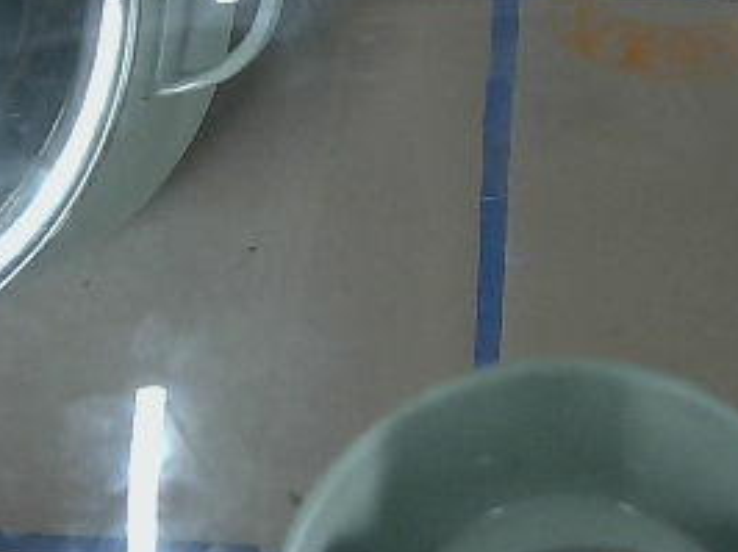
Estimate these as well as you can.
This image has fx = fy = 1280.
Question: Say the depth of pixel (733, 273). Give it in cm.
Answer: ~46.6 centimetres.

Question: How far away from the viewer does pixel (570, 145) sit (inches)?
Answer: ~18.3 inches.

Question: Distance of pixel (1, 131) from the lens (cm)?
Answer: ~43.1 centimetres.

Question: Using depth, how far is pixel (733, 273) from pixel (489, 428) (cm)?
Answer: ~33.8 centimetres.

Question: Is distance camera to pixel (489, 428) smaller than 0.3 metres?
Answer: Yes.

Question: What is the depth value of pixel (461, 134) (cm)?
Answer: ~47.3 centimetres.

